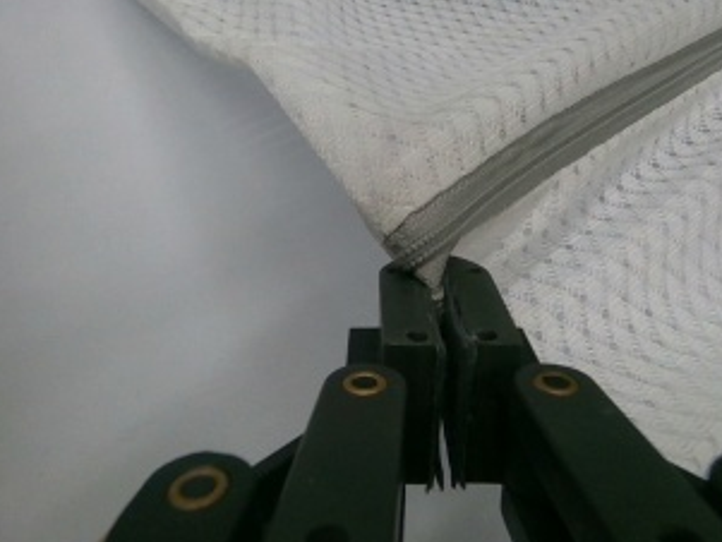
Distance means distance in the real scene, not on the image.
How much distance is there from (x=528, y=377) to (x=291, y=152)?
0.15m

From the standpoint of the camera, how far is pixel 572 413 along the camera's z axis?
0.207 feet

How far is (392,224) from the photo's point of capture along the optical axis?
99 mm

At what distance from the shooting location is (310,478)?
0.06 metres

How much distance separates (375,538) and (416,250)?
0.06 m

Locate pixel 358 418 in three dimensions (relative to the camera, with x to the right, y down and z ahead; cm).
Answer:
(0.0, 1.8, 6.5)

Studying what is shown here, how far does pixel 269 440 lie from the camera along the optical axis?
157mm

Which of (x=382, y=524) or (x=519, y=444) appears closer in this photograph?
(x=382, y=524)

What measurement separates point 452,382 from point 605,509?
37mm

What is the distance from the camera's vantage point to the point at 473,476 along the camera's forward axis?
3.19 inches

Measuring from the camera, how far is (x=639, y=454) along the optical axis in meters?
0.06

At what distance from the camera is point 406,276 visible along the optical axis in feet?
0.34

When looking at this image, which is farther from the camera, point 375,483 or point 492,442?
point 492,442

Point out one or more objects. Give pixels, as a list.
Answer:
- zipper (430, 229)

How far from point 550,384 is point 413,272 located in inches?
1.58

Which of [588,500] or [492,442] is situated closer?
[588,500]

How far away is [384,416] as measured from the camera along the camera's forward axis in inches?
2.57

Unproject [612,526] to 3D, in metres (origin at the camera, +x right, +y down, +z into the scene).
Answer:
(0.023, 0.024, 0.047)
